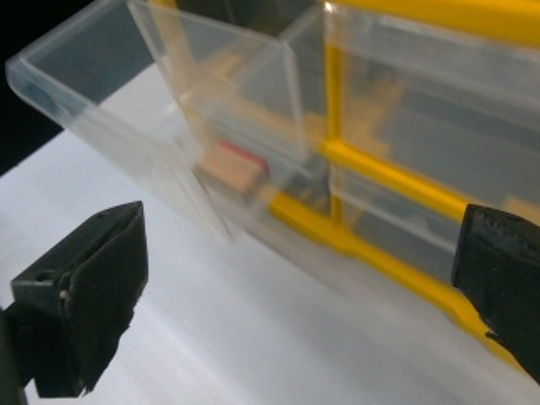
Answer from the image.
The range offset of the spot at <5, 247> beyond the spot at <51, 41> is 187 mm.
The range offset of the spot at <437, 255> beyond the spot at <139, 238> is 143 mm.
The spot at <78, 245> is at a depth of 70 mm.
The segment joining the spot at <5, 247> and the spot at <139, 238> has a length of 375 mm.
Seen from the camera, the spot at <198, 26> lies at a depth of 178 mm.
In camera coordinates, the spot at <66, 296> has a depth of 61 mm.
